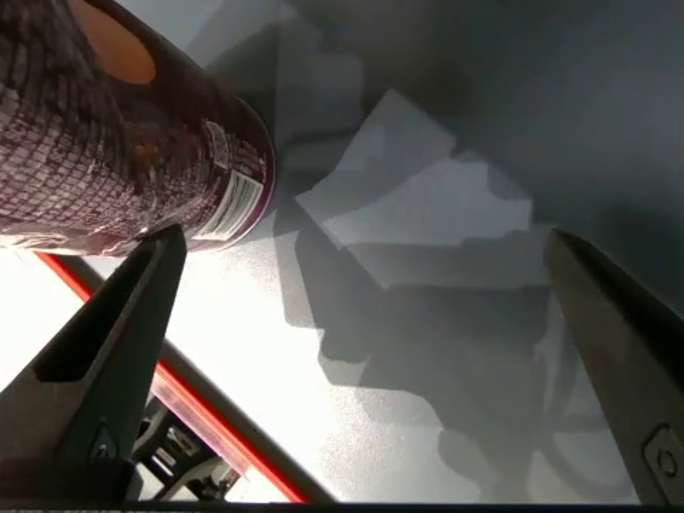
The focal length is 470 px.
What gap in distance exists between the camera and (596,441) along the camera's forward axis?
0.17 meters

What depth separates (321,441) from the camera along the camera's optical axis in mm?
186

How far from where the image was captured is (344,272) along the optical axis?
0.19m

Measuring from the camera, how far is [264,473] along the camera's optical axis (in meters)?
0.18

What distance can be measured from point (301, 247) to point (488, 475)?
114 millimetres

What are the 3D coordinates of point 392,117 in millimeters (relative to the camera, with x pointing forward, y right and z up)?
(185, 20, 55)

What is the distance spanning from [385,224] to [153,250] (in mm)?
100

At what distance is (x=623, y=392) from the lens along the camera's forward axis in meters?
0.09

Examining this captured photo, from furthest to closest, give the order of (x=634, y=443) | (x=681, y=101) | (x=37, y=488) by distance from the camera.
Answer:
(x=681, y=101) → (x=634, y=443) → (x=37, y=488)

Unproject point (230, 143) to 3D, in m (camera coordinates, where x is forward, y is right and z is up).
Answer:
(0.141, -0.034, 0.034)

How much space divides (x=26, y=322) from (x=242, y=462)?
0.12m

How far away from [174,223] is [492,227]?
0.12 metres

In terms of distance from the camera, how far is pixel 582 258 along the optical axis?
4.13 inches

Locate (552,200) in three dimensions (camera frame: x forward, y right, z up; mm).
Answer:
(175, 79, 21)

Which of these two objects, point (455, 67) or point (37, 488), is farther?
point (455, 67)

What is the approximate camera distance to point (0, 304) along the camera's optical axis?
0.707 feet

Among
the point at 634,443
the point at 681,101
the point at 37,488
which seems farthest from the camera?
the point at 681,101

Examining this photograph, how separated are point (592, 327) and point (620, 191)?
0.09 m

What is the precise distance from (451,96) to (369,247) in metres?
0.07

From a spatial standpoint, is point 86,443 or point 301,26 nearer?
point 86,443

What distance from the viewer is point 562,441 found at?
6.78 inches

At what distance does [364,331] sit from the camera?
0.19 metres

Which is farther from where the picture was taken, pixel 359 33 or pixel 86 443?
pixel 359 33
